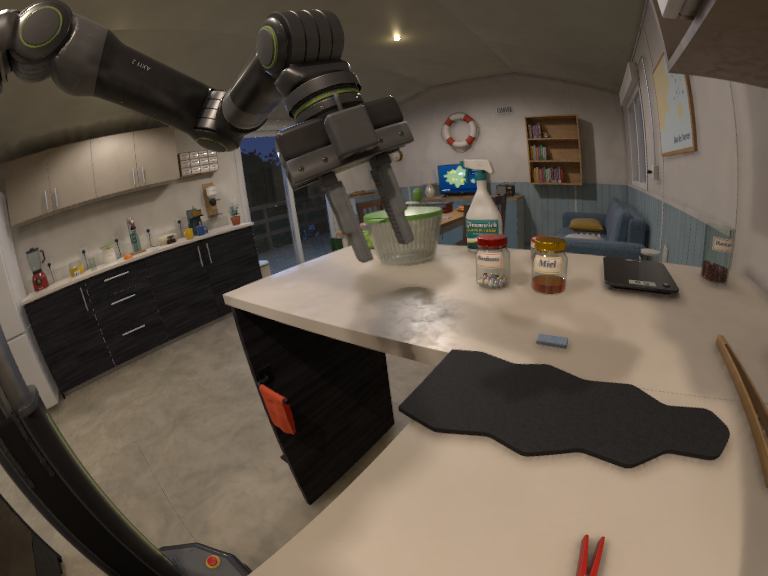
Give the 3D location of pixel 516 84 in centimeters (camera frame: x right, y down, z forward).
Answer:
(178.6, -274.3, 353.3)

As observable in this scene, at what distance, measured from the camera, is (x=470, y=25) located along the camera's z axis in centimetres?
215.2

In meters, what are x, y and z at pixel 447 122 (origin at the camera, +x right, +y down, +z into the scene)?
(0.920, -2.397, 4.231)

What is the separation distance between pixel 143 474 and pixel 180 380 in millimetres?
955

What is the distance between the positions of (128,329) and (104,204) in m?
1.287

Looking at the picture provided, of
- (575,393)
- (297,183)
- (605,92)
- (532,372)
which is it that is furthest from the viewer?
(605,92)

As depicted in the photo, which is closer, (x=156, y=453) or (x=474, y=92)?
(x=156, y=453)

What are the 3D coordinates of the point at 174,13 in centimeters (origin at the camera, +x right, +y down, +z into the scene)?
(-134.8, -176.7, 123.8)

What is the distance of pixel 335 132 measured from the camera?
0.223 m

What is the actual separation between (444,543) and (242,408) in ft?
6.059

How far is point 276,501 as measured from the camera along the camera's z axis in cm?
109.1

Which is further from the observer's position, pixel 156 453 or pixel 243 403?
pixel 243 403

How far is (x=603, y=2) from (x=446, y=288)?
211.5 cm

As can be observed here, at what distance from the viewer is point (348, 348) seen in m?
1.180

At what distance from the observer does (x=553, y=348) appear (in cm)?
39.7

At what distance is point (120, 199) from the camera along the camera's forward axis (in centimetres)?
242.0

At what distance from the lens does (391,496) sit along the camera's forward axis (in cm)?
22.6

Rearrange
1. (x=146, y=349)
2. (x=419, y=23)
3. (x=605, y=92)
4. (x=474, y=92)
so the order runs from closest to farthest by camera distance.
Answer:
(x=419, y=23)
(x=146, y=349)
(x=605, y=92)
(x=474, y=92)

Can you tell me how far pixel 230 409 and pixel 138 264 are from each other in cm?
164.0

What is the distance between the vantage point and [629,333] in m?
0.389

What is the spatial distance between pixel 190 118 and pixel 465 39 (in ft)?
10.643

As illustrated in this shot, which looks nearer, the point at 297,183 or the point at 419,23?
the point at 297,183

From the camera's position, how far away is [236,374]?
207.9cm
